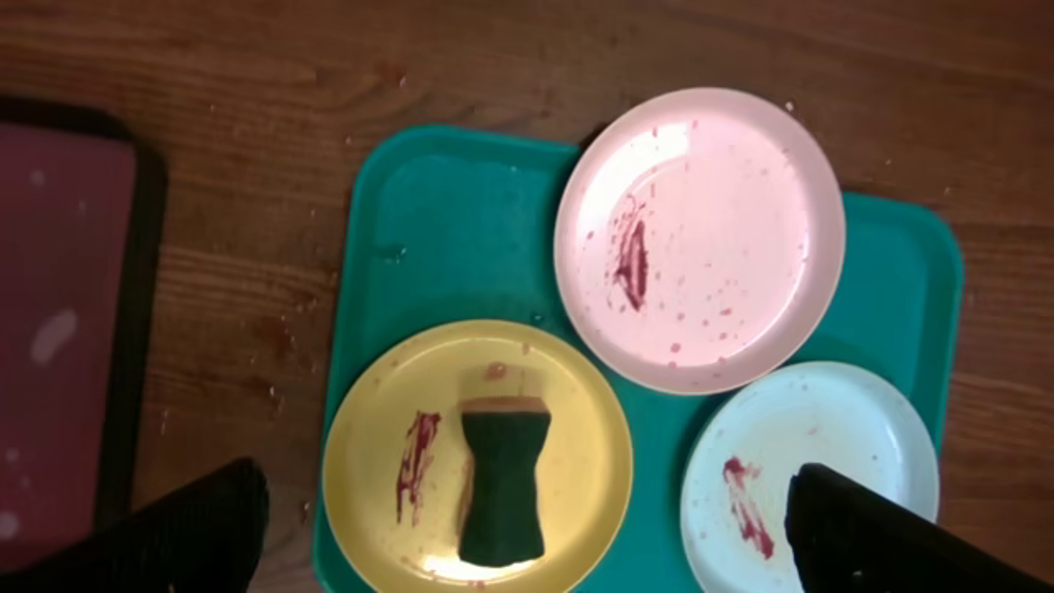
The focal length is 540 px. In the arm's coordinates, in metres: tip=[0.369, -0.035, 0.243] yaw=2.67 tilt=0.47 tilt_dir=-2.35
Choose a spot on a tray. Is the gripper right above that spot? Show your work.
Tray: pixel (448, 254)
Spot straight below the gripper: (468, 349)
Offset right in the picture ~ -0.013 m
Offset up in the picture ~ 0.058 m
Picture right, in the arm's axes = (cos(yaw), sin(yaw)) = (cos(2.67), sin(2.67)) = (-0.891, 0.454)
Picture up, in the arm's axes = (-sin(yaw), cos(yaw)) = (-0.454, -0.891)
Move = offset right * picture right + offset up * picture up = -0.013 * (-0.891, 0.454) + 0.058 * (-0.454, -0.891) = (-0.015, -0.058) m
New position = tip + move = (0.369, -0.035) + (-0.015, -0.058) = (0.354, -0.093) m
Distance to move = sqrt((-0.015)**2 + (-0.058)**2) = 0.060 m
Lined up (within 0.02 m)? 0.060 >= 0.02, so no
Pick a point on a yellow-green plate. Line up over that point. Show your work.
Yellow-green plate: pixel (440, 369)
Spot straight below the gripper: (468, 349)
Offset right in the picture ~ -0.017 m
Offset up in the picture ~ -0.013 m
Picture right, in the arm's axes = (cos(yaw), sin(yaw)) = (cos(2.67), sin(2.67)) = (-0.891, 0.454)
Picture up, in the arm's axes = (-sin(yaw), cos(yaw)) = (-0.454, -0.891)
Move = offset right * picture right + offset up * picture up = -0.017 * (-0.891, 0.454) + (-0.013) * (-0.454, -0.891) = (0.021, 0.004) m
New position = tip + move = (0.369, -0.035) + (0.021, 0.004) = (0.390, -0.031) m
Distance to move = sqrt(0.021**2 + 0.004**2) = 0.021 m
Lined up before moving (within 0.02 m)? 0.021 >= 0.02, so no
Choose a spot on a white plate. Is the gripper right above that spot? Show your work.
White plate: pixel (820, 412)
Spot straight below the gripper: (468, 349)
Offset right in the picture ~ 0.244 m
Offset up in the picture ~ -0.044 m
Picture right, in the arm's axes = (cos(yaw), sin(yaw)) = (cos(2.67), sin(2.67)) = (-0.891, 0.454)
Picture up, in the arm's axes = (-sin(yaw), cos(yaw)) = (-0.454, -0.891)
Move = offset right * picture right + offset up * picture up = 0.244 * (-0.891, 0.454) + (-0.044) * (-0.454, -0.891) = (-0.197, 0.150) m
New position = tip + move = (0.369, -0.035) + (-0.197, 0.150) = (0.172, 0.115) m
Distance to move = sqrt((-0.197)**2 + 0.150**2) = 0.248 m
Lined up (within 0.02 m)? 0.248 >= 0.02, so no
